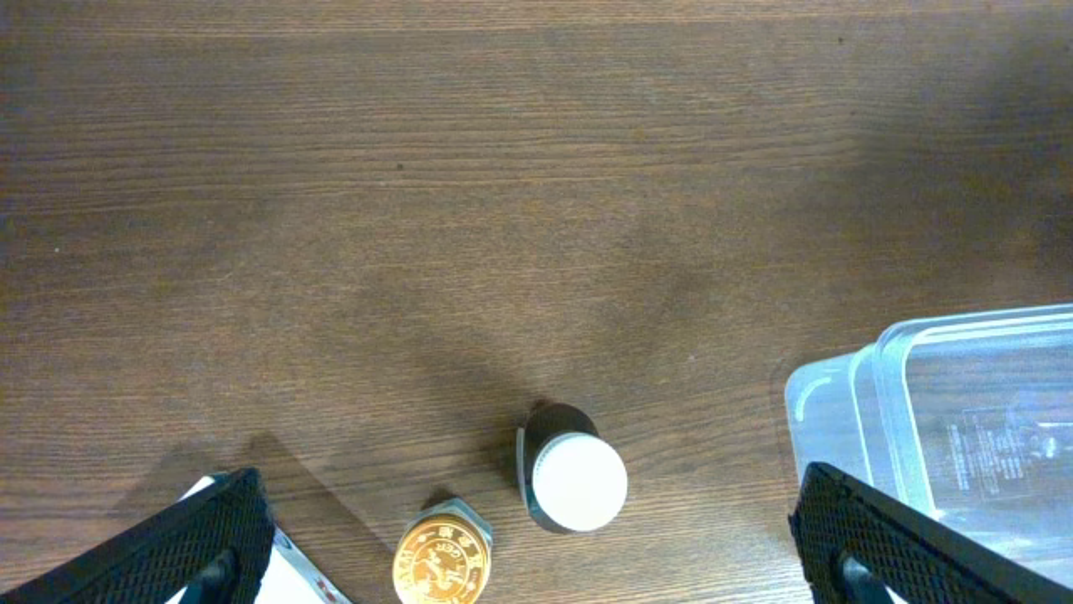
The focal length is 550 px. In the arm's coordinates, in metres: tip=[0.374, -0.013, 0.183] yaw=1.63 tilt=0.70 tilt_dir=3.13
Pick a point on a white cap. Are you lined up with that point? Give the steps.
White cap: pixel (579, 468)
Where the gripper would land if it went straight down: (512, 457)
Offset right in the picture ≈ 0.020 m
Offset up in the picture ≈ 0.000 m
Picture right, in the arm's axes = (cos(yaw), sin(yaw)) = (cos(1.63), sin(1.63)) = (-0.059, 0.998)
Picture up, in the arm's axes = (-sin(yaw), cos(yaw)) = (-0.998, -0.059)
Move = offset right × picture right + offset up × picture up = 0.020 × (-0.059, 0.998) + 0.000 × (-0.998, -0.059) = (-0.001, 0.020) m
Goal = tip + move = (0.374, -0.013) + (-0.001, 0.020) = (0.373, 0.007) m
Distance to move = √((-0.001)² + 0.020²) = 0.02002 m
Lined up (within 0.02 m)? 0.02002 ≥ 0.02, so no
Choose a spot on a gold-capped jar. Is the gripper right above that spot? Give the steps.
Gold-capped jar: pixel (441, 569)
Where the gripper would land if it went straight down: (512, 457)
Offset right in the picture ≈ -0.029 m
Offset up in the picture ≈ -0.043 m
Picture right, in the arm's axes = (cos(yaw), sin(yaw)) = (cos(1.63), sin(1.63)) = (-0.059, 0.998)
Picture up, in the arm's axes = (-sin(yaw), cos(yaw)) = (-0.998, -0.059)
Move = offset right × picture right + offset up × picture up = -0.029 × (-0.059, 0.998) + (-0.043) × (-0.998, -0.059) = (0.045, -0.026) m
Goal = tip + move = (0.374, -0.013) + (0.045, -0.026) = (0.419, -0.039) m
Distance to move = √(0.045² + (-0.026)²) = 0.052 m
Lined up (within 0.02 m)? 0.052 ≥ 0.02, so no
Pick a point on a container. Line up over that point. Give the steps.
Container: pixel (933, 411)
Where the gripper would land if it went straight down: (512, 457)
Offset right in the picture ≈ 0.237 m
Offset up in the picture ≈ 0.026 m
Picture right, in the arm's axes = (cos(yaw), sin(yaw)) = (cos(1.63), sin(1.63)) = (-0.059, 0.998)
Picture up, in the arm's axes = (-sin(yaw), cos(yaw)) = (-0.998, -0.059)
Move = offset right × picture right + offset up × picture up = 0.237 × (-0.059, 0.998) + 0.026 × (-0.998, -0.059) = (-0.040, 0.235) m
Goal = tip + move = (0.374, -0.013) + (-0.040, 0.235) = (0.334, 0.222) m
Distance to move = √((-0.040)² + 0.235²) = 0.238 m
Lined up already (within 0.02 m)? 0.238 ≥ 0.02, so no
